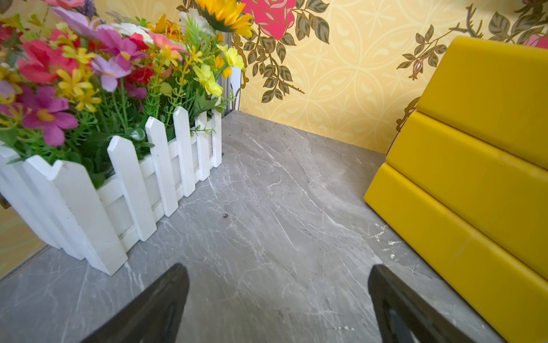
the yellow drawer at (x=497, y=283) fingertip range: 24.7 cm.
